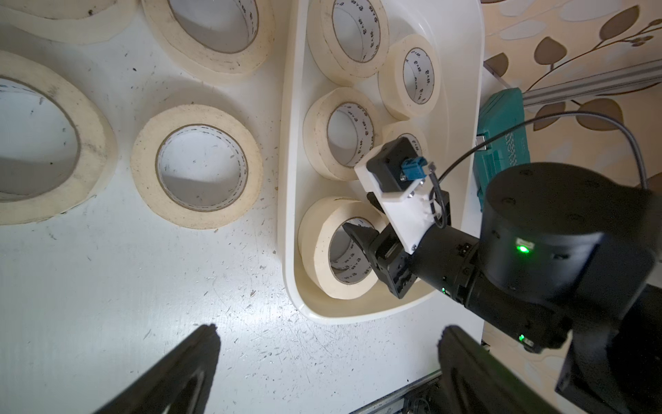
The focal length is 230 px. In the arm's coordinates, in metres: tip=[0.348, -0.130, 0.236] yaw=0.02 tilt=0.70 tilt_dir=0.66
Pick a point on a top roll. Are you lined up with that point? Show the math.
Top roll: at (345, 66)
Where the gripper would land if lowered vertically: (226, 239)
Gap right in the picture ~ 0.139 m
Gap up in the picture ~ 0.204 m
Picture right, in the arm's axes = (cos(yaw), sin(yaw)) = (cos(0.02), sin(0.02)) = (1.000, 0.020)
Picture up, in the arm's axes = (-sin(yaw), cos(yaw)) = (-0.020, 1.000)
Move = gap right * picture right + gap up * picture up = 0.139 * (1.000, 0.020) + 0.204 * (-0.020, 1.000) = (0.135, 0.207) m
Target = tip + move = (0.348, -0.130) + (0.135, 0.207) = (0.483, 0.077) m
Distance to move = sqrt(0.135**2 + 0.207**2) = 0.247 m
Lined up (within 0.02 m)? 0.247 >= 0.02, so no
